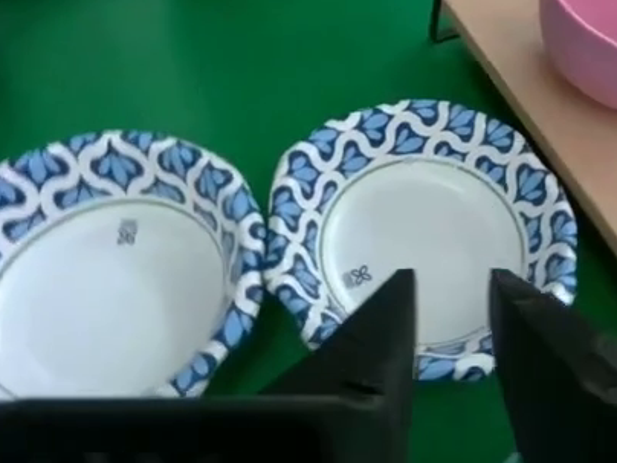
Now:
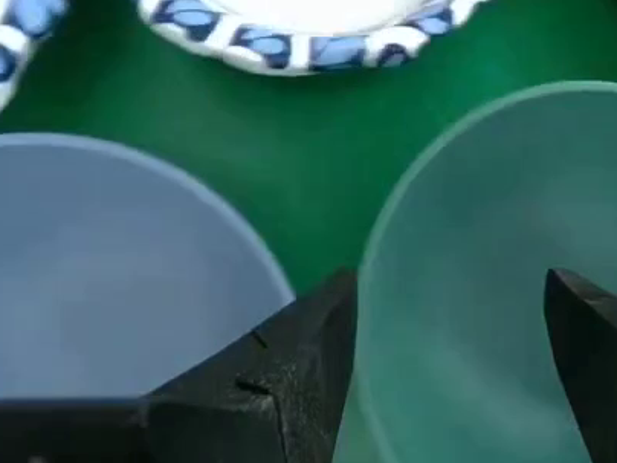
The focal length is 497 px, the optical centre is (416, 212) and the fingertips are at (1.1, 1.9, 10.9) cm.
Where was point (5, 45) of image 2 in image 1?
[210, 354]
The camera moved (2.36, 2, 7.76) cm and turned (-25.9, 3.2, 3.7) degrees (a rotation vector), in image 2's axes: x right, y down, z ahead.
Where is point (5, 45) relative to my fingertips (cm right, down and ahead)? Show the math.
Match in image 1: (210, 354)
Lens distortion: small
Without the rotation = (210, 354) rotated by (25.9, -3.2, -3.7) degrees = (185, 139)
Shift in x = 185 − 5 = 180 px
Pixels from centre = 185 − 416 = -231 px
Depth = (focal length × move right − pixels from centre × move ahead) / shift = (497 × 2.36 − (-231) × 7.76) / 180 = (1172.92 − (-1792.56)) / 180 = 2965.48 / 180 = 16.5 cm
Right of the camera ≈ -13.9 cm
Down from the camera ≈ -5.6 cm
Offset = (right, down, depth) − fingertips = (-13.9, -5.6, 16.5) − (1.1, 1.9, 10.9) = (-15.0, -7.5, 5.6) cm
If I closed now, would that point be between the fingertips? no
